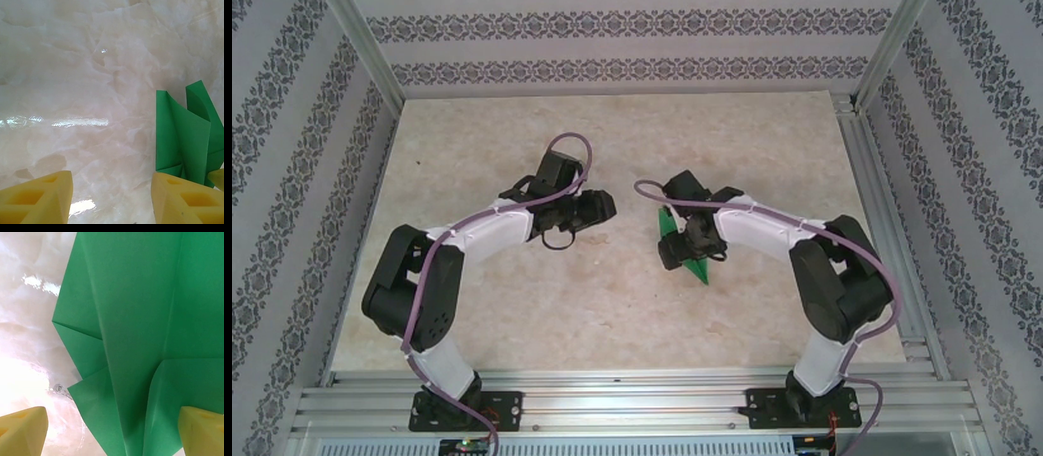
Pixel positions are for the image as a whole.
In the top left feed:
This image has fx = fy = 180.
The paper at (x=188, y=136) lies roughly 5.9 inches from the fingertips.
